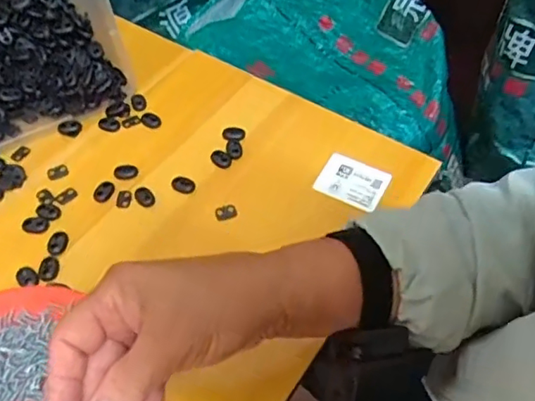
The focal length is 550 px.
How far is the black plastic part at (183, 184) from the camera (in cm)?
49.8
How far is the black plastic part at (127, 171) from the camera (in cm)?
50.7
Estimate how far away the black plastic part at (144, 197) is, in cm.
49.0
